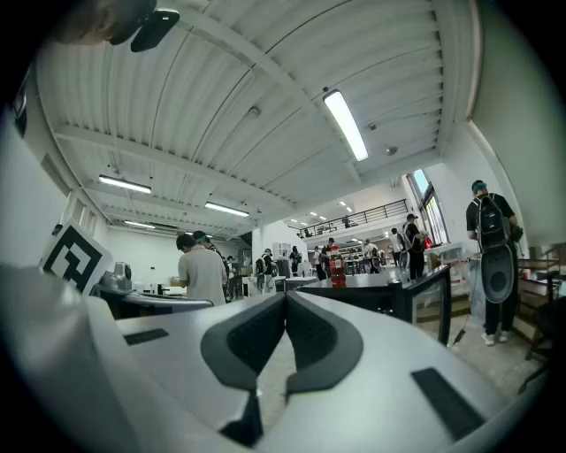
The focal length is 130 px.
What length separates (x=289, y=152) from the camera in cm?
206.1

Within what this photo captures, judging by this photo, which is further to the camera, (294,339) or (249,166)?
(249,166)

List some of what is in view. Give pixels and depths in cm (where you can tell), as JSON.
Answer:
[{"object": "red can", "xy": [336, 272], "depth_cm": 50.4}, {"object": "backpack", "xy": [491, 238]}]

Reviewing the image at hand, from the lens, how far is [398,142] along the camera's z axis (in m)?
1.72

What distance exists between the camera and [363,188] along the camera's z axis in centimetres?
269.1

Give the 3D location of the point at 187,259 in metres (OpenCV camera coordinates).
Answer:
(-0.883, 0.315, 1.040)

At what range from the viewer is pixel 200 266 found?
1068 millimetres

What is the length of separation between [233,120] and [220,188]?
173.5 centimetres

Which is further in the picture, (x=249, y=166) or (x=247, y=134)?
(x=249, y=166)

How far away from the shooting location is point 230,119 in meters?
1.37

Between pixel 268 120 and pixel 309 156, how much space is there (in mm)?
961

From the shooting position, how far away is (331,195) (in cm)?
323.5

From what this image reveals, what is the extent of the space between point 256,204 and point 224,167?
1.66 meters

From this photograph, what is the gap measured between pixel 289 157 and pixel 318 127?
70.7 centimetres

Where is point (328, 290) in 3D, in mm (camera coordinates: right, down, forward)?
(160, 241, 450)

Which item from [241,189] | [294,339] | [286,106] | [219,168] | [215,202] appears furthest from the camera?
[215,202]

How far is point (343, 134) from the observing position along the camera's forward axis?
4.522 ft

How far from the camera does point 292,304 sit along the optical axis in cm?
9.6
